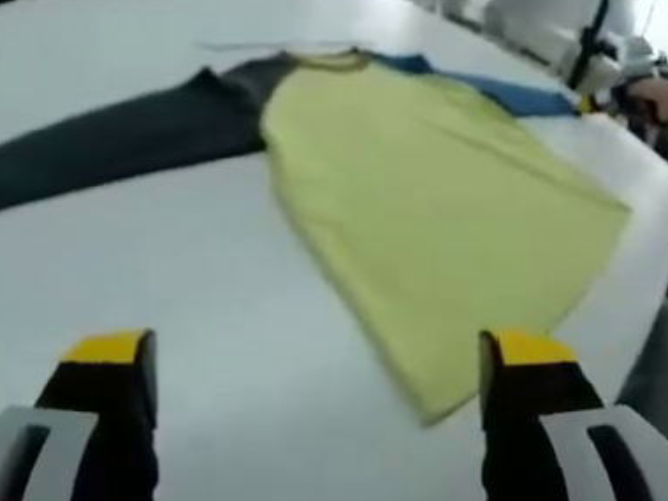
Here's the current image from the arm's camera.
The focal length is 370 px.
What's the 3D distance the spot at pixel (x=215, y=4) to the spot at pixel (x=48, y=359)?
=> 0.71 m
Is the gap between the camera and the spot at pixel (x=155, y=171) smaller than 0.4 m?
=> yes
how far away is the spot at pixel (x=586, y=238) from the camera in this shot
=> 0.31 m
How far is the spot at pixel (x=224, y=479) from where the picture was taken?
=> 0.14 m
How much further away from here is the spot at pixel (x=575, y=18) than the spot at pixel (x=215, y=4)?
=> 2.54 m
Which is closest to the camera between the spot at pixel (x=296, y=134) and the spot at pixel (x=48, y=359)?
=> the spot at pixel (x=48, y=359)
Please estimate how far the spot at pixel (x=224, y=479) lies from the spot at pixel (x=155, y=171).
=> 0.22 m
